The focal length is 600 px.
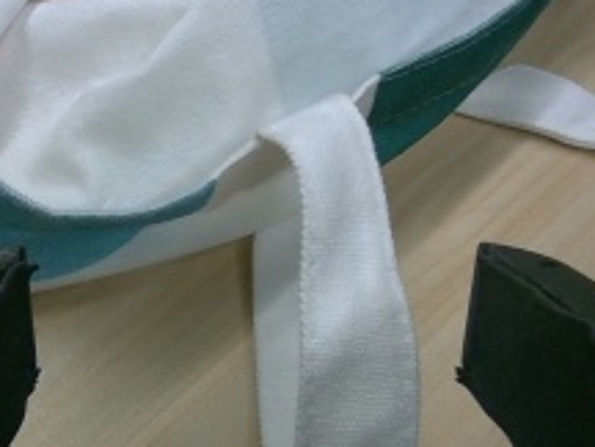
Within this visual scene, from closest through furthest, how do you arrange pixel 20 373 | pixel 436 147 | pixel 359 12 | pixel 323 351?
pixel 20 373
pixel 323 351
pixel 359 12
pixel 436 147

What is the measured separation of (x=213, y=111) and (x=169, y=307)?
58 millimetres

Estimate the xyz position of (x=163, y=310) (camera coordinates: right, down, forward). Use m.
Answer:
(-0.040, 0.026, 0.172)

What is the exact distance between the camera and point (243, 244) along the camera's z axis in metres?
0.187

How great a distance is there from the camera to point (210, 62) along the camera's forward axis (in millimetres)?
159

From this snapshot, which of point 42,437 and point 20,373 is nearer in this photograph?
point 20,373

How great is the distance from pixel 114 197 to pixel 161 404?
59 millimetres

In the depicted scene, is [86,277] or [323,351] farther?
[86,277]

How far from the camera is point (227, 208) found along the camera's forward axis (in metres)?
0.152

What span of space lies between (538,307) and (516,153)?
148 millimetres

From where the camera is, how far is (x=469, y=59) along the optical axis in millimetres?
163

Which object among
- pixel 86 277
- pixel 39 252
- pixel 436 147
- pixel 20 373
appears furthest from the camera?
pixel 436 147

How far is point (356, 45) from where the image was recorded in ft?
0.578

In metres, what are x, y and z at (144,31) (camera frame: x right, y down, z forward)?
(-0.042, -0.052, 0.160)

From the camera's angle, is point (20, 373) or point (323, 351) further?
point (323, 351)

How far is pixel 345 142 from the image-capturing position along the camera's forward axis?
4.99 inches

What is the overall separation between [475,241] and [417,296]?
29mm

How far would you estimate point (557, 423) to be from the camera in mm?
82

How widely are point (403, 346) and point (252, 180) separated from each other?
0.052 meters

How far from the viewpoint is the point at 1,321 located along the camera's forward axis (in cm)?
7.8

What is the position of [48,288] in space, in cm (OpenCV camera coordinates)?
(-7.4, 1.9, 16.9)

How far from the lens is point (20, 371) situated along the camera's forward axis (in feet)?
0.280

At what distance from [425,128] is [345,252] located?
0.079 m
